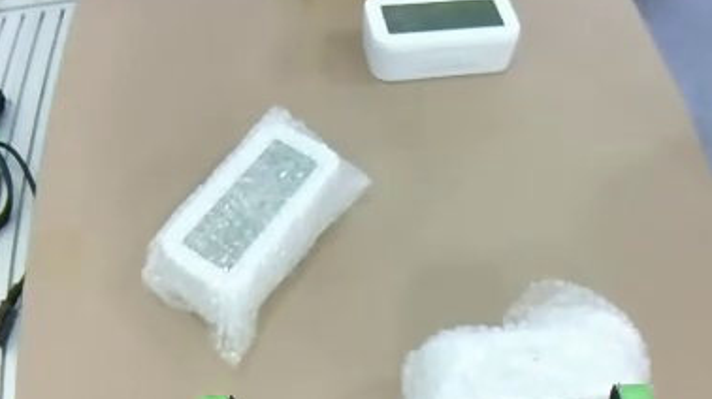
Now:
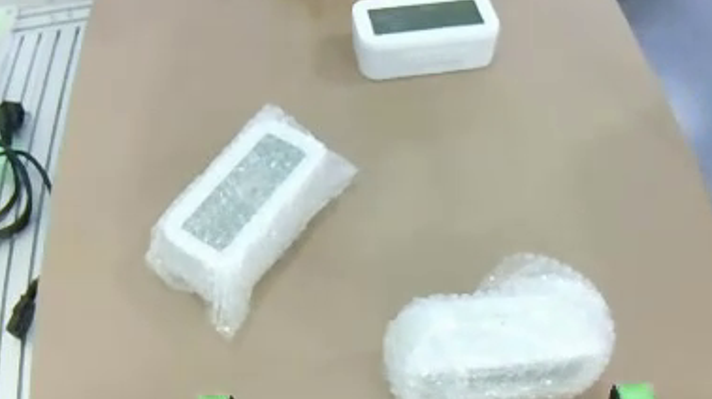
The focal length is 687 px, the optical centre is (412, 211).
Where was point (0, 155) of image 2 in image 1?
out of view
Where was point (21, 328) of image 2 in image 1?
[2, 335]
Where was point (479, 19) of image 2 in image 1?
[498, 21]
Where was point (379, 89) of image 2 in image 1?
[390, 91]
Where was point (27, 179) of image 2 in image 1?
[7, 173]
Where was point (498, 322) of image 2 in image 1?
[530, 358]
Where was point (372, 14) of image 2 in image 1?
[385, 10]
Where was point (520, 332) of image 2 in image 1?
[554, 369]
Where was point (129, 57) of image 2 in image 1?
[120, 47]
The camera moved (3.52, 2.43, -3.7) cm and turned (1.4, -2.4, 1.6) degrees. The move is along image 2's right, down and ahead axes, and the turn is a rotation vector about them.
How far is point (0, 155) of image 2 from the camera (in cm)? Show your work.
In image 1: out of view, so can't triangulate
Depth by eye ≈ 72.2 cm
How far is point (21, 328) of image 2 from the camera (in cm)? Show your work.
In image 1: (2, 335)
Lens distortion: too large to triangulate
Depth by eye ≈ 61.1 cm
